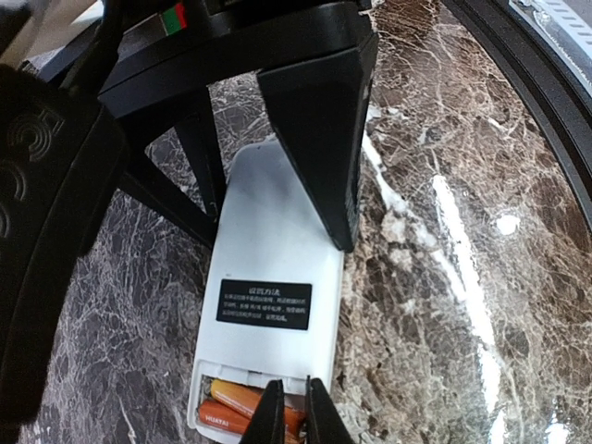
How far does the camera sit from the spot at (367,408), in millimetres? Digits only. 105
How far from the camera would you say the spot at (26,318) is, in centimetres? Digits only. 2.6
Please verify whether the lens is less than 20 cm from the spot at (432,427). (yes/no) Yes
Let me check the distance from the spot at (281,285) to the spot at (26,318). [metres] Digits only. 0.093
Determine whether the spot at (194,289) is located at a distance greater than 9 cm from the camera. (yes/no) Yes
